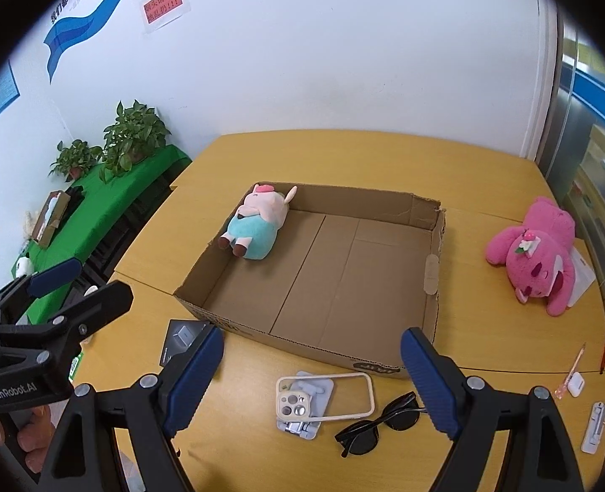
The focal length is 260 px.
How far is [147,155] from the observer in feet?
3.639

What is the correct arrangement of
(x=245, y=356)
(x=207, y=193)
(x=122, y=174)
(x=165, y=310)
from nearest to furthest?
(x=245, y=356)
(x=165, y=310)
(x=207, y=193)
(x=122, y=174)

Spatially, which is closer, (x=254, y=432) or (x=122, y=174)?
(x=254, y=432)

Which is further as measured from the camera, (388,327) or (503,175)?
(503,175)

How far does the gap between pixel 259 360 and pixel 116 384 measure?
0.362 metres

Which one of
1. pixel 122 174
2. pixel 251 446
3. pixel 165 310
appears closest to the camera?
pixel 251 446

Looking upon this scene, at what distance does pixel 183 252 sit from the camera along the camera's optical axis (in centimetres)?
61.8

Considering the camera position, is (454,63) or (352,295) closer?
(352,295)

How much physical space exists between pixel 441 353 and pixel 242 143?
0.966 meters

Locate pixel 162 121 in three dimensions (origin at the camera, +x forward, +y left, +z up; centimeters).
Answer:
(110.1, 73.9, 66.0)

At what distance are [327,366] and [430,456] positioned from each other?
0.761 ft

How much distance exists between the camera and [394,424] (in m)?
0.295

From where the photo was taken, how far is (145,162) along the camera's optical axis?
44.89 inches

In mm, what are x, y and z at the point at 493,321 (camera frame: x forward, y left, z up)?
(359, -348, -136)

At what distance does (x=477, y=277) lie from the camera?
424 mm

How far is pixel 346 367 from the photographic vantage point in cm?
37.2

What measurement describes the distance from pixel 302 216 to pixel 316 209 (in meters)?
0.037

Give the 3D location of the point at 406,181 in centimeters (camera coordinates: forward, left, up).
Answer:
(63.8, -27.9, 17.4)

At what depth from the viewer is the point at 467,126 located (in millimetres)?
708

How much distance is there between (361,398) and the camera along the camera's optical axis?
339 millimetres

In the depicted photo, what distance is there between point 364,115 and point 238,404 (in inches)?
37.05

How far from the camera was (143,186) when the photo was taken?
1.094 metres

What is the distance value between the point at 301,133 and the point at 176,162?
790 millimetres
